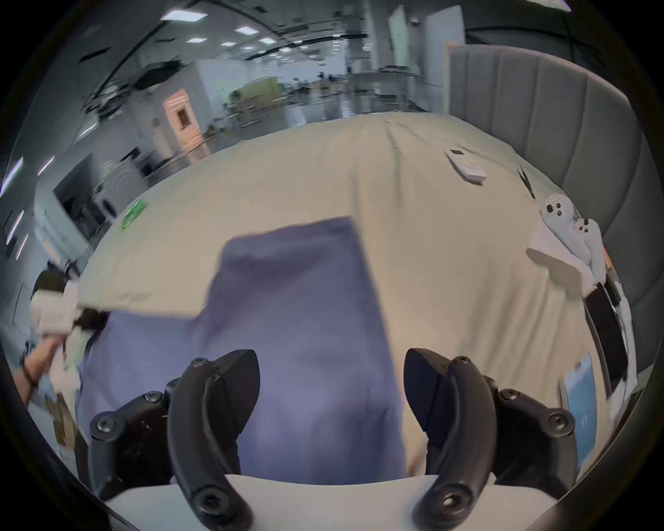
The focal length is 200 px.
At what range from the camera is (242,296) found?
19.4 cm

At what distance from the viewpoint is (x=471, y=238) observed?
0.193 meters

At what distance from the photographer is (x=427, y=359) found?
0.083m

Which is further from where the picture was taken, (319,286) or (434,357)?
(319,286)

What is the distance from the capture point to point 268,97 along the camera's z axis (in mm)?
4199

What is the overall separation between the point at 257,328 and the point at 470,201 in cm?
31.7

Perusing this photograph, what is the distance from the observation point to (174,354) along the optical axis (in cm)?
16.3

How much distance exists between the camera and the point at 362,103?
2516 millimetres

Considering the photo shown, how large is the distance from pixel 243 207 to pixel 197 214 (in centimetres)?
12.4

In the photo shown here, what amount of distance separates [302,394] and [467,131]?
0.725 metres

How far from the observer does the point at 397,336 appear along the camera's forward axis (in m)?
0.149

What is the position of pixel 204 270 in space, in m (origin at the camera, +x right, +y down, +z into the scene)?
(-0.175, 0.007, 0.232)

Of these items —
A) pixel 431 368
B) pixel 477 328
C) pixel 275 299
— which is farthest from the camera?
pixel 275 299

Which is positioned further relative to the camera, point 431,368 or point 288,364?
point 288,364

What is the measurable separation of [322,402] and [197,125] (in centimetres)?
781.8

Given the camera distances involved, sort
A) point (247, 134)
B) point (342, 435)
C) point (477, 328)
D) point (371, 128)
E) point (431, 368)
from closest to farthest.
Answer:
point (431, 368) < point (342, 435) < point (477, 328) < point (371, 128) < point (247, 134)

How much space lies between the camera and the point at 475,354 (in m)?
0.124

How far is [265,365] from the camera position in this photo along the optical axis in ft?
0.488

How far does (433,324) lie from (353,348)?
0.070 meters

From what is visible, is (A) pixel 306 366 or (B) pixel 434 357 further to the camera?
(A) pixel 306 366

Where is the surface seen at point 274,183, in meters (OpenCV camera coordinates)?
(-0.107, -0.152, 0.335)

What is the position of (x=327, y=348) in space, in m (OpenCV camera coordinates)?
(-0.004, 0.068, 0.152)

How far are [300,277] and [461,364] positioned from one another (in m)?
0.159
